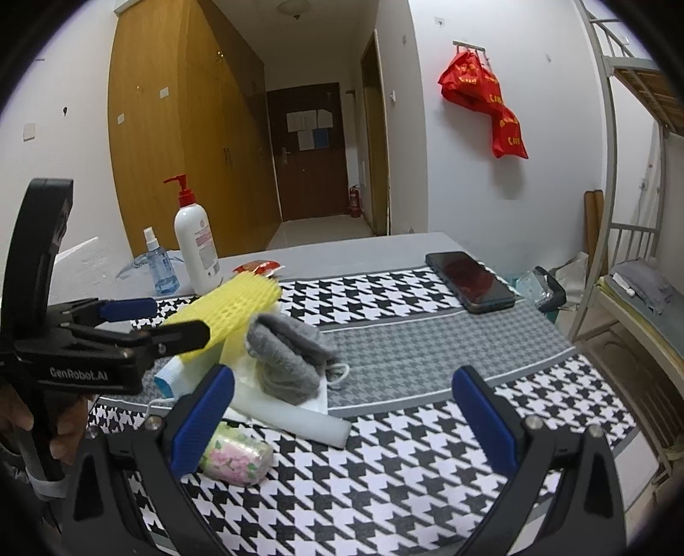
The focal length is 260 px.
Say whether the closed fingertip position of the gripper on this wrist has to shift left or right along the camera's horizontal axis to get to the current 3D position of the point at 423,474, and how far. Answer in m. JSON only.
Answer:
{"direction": "right", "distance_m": 0.054}

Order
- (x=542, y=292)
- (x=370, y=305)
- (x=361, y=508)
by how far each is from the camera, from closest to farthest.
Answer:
1. (x=361, y=508)
2. (x=370, y=305)
3. (x=542, y=292)

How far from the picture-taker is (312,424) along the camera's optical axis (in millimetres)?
176

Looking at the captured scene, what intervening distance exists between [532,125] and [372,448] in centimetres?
175.6

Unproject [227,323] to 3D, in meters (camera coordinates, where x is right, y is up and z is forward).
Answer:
(-0.095, -0.027, 0.200)

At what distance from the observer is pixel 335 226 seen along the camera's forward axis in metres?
3.350

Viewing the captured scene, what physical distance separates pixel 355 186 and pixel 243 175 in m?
1.914

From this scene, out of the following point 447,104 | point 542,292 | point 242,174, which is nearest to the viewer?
point 447,104

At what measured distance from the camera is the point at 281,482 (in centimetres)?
14.2

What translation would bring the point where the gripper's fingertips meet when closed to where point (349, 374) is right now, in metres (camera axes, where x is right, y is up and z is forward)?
(0.006, -0.041, 0.103)

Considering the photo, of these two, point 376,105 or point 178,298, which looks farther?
point 376,105

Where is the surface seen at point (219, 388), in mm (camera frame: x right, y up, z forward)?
(-50, -39, 92)

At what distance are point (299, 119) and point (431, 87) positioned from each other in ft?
9.316

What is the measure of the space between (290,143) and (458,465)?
3970mm

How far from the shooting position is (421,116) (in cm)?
106.9

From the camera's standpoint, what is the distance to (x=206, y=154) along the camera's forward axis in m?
1.388

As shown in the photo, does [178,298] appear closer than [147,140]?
Yes

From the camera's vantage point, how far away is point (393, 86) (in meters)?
1.321

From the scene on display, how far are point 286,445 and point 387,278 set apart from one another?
0.279 meters

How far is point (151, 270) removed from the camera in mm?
389

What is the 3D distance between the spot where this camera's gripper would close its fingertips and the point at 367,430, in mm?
87

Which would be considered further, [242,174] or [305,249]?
[242,174]

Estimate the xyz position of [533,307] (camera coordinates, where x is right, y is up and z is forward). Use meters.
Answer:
(0.252, -0.022, 0.279)

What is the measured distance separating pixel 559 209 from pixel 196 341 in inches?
79.05

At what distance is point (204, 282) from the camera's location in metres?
0.383

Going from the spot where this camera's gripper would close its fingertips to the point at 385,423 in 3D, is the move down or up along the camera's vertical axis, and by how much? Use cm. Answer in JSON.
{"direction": "down", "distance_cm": 6.6}

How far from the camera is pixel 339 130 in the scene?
10.672 ft
